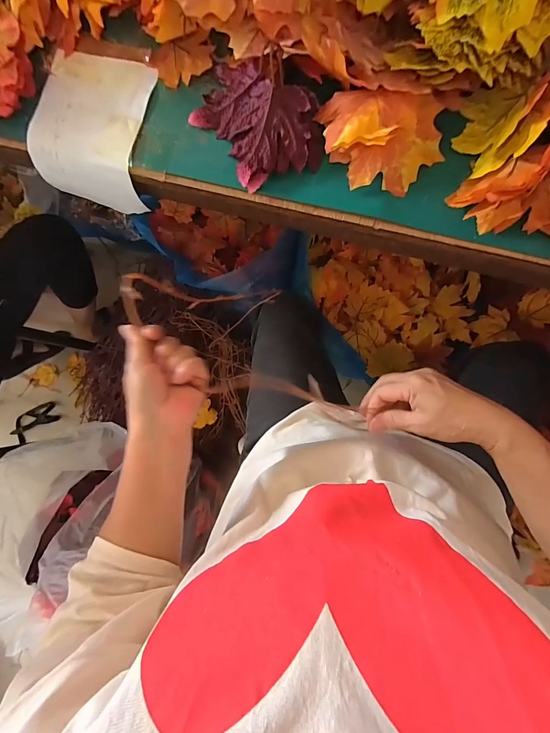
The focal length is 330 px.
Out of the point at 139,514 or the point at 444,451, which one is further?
the point at 444,451

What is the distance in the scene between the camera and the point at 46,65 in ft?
1.31

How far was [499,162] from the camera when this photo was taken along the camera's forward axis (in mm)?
289

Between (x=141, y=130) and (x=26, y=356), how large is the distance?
3.362 feet

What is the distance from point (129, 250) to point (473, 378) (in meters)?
1.08

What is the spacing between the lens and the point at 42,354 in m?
1.14

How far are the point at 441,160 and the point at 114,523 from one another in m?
0.46

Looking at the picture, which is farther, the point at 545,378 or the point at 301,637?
the point at 545,378

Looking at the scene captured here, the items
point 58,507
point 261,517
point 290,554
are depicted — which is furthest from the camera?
point 58,507

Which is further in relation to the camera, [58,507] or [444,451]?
[58,507]

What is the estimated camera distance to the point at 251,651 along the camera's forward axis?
0.566 feet

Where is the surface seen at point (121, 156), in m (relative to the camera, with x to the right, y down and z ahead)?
(-0.172, -0.235, 0.373)

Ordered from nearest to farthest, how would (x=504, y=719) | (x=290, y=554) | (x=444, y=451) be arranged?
(x=504, y=719), (x=290, y=554), (x=444, y=451)

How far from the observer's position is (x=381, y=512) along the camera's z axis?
264 mm

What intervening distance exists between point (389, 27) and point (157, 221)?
0.76 meters

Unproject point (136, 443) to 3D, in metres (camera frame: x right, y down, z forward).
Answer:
(-0.128, 0.071, 0.308)

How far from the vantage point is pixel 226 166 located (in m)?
0.35

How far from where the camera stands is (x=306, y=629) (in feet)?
0.59

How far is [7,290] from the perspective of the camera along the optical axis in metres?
0.67

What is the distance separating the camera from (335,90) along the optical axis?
0.32 metres

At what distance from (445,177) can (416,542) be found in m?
0.32

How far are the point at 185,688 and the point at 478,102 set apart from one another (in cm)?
49.2

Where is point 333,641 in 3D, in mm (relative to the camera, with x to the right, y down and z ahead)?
(31, 144, 175)
